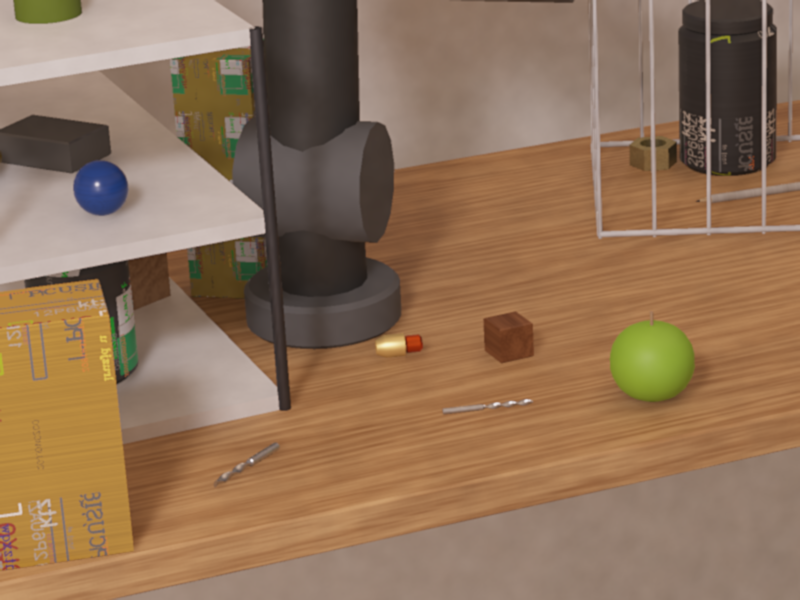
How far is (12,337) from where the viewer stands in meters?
1.50

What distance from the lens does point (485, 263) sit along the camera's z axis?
2.02 m

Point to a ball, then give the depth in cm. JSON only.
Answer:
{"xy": [100, 188], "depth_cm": 171.0}

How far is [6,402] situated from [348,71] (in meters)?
0.45

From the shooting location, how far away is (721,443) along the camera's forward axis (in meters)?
1.70

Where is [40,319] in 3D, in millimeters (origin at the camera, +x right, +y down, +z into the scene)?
(-225, 12, 1508)

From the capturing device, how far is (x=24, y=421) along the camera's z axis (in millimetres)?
1522

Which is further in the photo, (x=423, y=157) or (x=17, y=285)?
(x=423, y=157)

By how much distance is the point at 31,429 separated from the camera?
1.52m

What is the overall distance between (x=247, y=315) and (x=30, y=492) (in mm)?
398

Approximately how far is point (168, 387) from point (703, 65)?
641 mm

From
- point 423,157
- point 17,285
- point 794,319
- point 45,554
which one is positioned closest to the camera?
point 45,554

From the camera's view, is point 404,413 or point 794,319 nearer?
point 404,413

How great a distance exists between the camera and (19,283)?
2.00 meters

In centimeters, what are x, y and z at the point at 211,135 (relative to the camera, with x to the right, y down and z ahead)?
(-15.1, -13.2, 192.9)

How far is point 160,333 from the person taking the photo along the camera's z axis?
188.7cm

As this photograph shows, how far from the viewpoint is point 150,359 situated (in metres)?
1.84

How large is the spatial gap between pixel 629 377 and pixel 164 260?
428 mm
